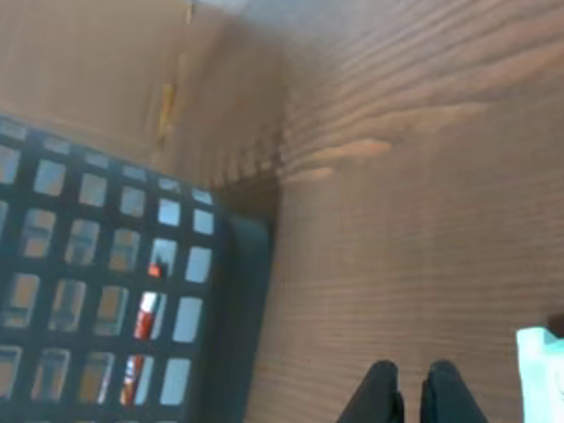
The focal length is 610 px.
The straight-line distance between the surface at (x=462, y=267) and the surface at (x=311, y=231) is 6 inches.
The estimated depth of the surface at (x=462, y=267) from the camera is 10 inches.
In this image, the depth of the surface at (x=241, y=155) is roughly 21 inches.
